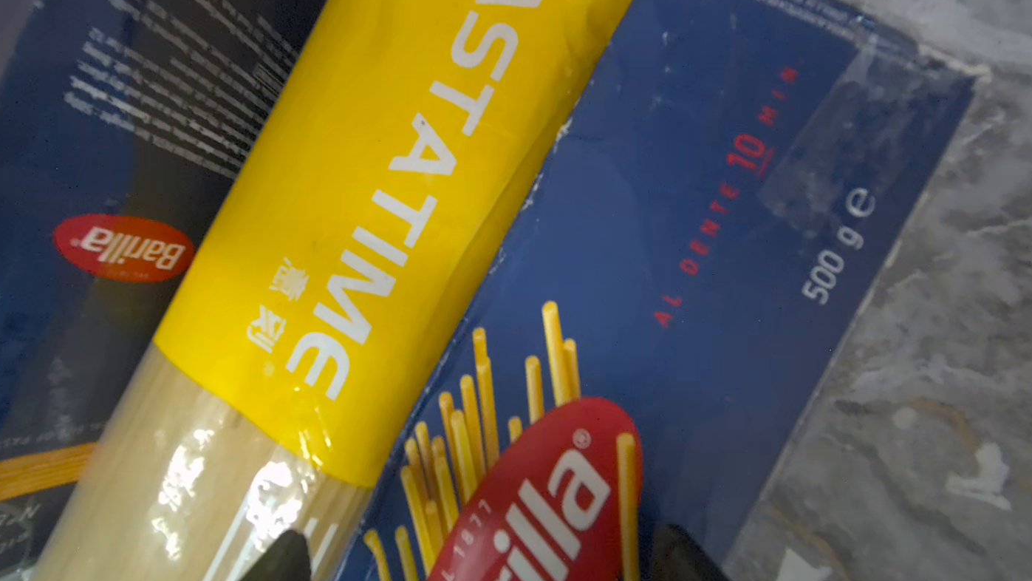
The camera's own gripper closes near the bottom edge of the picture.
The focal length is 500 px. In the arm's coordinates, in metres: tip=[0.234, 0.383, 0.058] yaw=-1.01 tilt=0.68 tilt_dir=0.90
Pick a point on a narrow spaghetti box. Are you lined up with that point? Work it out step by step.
Narrow spaghetti box: pixel (722, 184)
Spot straight below the gripper: (475, 549)
Error right in the image ≈ 0.050 m
Error up in the image ≈ 0.067 m
Image right, in the arm's axes = (cos(yaw), sin(yaw)) = (cos(-1.01), sin(-1.01)) = (0.532, -0.847)
Image up, in the arm's axes = (-sin(yaw), cos(yaw)) = (0.847, 0.532)
Move = error right * image right + error up * image up = 0.050 * (0.532, -0.847) + 0.067 * (0.847, 0.532) = (0.083, -0.007) m
Target = tip + move = (0.234, 0.383) + (0.083, -0.007) = (0.317, 0.376) m
Length of the move = sqrt(0.083^2 + (-0.007)^2) = 0.083 m
Lined up (within 0.02 m)? 0.083 >= 0.02, so no
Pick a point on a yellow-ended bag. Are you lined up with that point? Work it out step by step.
Yellow-ended bag: pixel (416, 145)
Spot straight below the gripper: (475, 549)
Error right in the image ≈ -0.018 m
Error up in the image ≈ 0.084 m
Image right, in the arm's axes = (cos(yaw), sin(yaw)) = (cos(-1.01), sin(-1.01)) = (0.532, -0.847)
Image up, in the arm's axes = (-sin(yaw), cos(yaw)) = (0.847, 0.532)
Move = error right * image right + error up * image up = -0.018 * (0.532, -0.847) + 0.084 * (0.847, 0.532) = (0.062, 0.060) m
Target = tip + move = (0.234, 0.383) + (0.062, 0.060) = (0.296, 0.443) m
Length of the move = sqrt(0.062^2 + 0.060^2) = 0.086 m
Lined up (within 0.02 m)? 0.086 >= 0.02, so no
